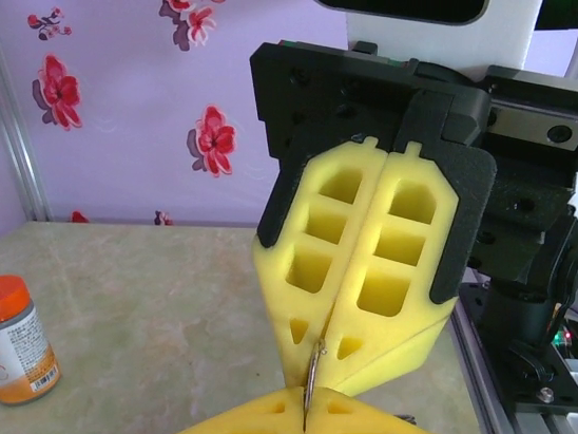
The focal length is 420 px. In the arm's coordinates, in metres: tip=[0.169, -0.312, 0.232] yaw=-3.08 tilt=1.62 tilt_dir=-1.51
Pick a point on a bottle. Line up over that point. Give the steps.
Bottle: pixel (2, 332)
Going straight down, the gripper lands at: (304, 382)
Gap right in the picture ≈ -0.256 m
Gap up in the picture ≈ 0.196 m
Picture right, in the arm's axes = (cos(yaw), sin(yaw)) = (cos(-3.08), sin(-3.08)) = (-0.998, -0.062)
Picture up, in the arm's axes = (-sin(yaw), cos(yaw)) = (0.062, -0.998)
Move = gap right × picture right + gap up × picture up = -0.256 × (-0.998, -0.062) + 0.196 × (0.062, -0.998) = (0.268, -0.180) m
New position = tip + move = (0.169, -0.312) + (0.268, -0.180) = (0.437, -0.492) m
Length of the move = √(0.268² + (-0.180)²) = 0.323 m
Lined up already (within 0.02 m)? 0.323 ≥ 0.02, so no
